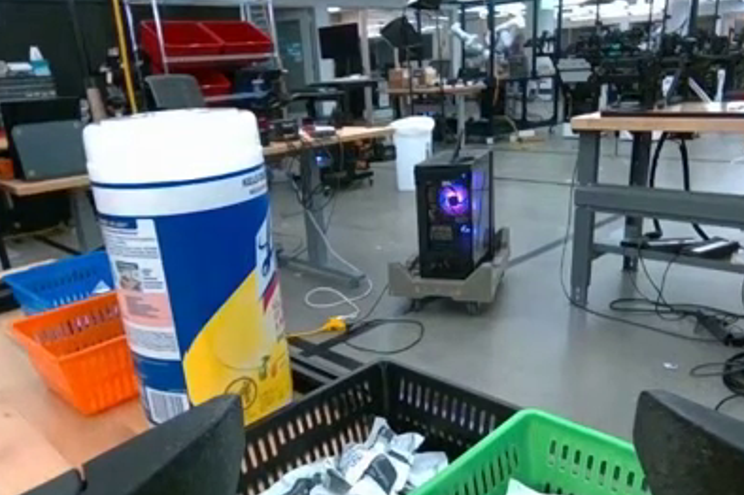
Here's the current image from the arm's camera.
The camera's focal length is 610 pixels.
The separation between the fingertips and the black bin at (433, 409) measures 10.7 inches.
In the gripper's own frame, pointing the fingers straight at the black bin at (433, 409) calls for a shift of 0.8 inches to the right and 5.3 inches down.
